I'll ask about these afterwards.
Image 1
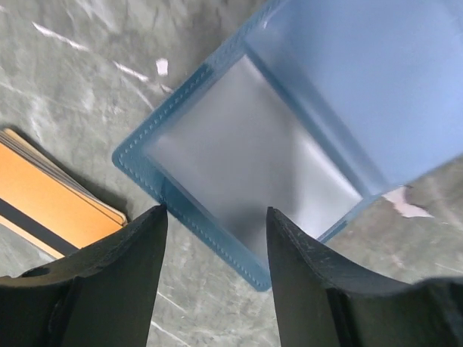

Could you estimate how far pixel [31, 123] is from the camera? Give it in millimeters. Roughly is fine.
Approximately 172 mm
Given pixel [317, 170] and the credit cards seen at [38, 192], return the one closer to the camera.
Pixel [317, 170]
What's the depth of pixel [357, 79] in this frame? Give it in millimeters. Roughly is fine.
Approximately 129 mm
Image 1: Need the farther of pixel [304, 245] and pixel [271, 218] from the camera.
Pixel [271, 218]
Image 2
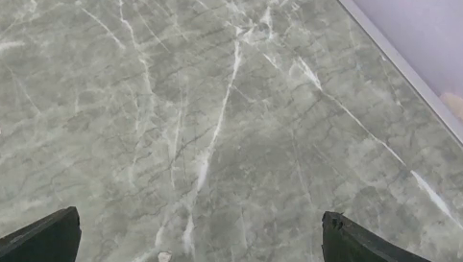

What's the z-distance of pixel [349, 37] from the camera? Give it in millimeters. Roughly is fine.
Approximately 322 mm
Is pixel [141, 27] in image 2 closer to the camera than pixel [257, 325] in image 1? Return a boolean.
False
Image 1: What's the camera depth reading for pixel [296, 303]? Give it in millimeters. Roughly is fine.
Approximately 85 mm
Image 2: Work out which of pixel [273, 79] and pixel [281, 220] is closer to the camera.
Pixel [281, 220]
